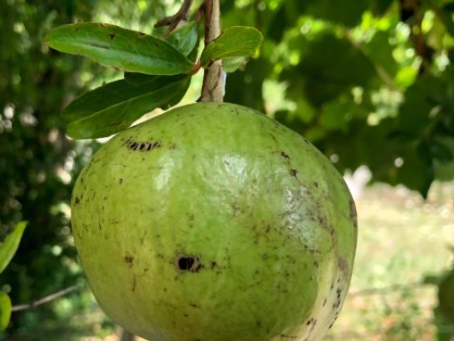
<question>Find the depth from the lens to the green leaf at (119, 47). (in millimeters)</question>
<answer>292 millimeters</answer>
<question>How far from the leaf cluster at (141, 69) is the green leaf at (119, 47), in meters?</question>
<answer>0.01 meters</answer>
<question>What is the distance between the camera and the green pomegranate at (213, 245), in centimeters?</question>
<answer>27 centimeters</answer>
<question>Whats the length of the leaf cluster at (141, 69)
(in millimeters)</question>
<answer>68 millimeters</answer>
